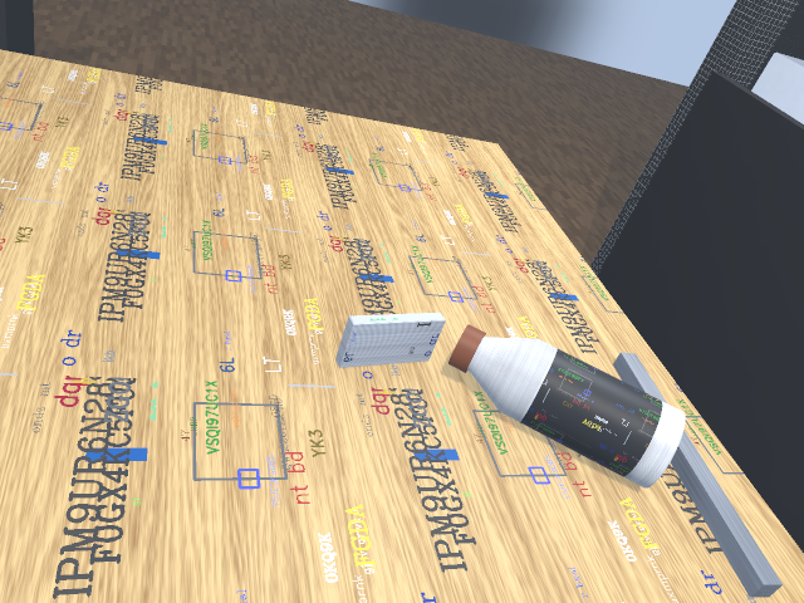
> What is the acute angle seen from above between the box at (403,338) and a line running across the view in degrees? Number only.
24
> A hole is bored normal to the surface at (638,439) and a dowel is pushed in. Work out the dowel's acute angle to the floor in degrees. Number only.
33
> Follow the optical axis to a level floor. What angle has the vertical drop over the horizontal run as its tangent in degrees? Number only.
34
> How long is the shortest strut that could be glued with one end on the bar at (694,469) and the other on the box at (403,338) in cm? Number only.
16
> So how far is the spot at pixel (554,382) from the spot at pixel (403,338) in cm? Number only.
10
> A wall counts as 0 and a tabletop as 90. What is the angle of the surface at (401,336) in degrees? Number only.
0
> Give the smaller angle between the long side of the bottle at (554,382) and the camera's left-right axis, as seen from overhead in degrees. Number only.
24
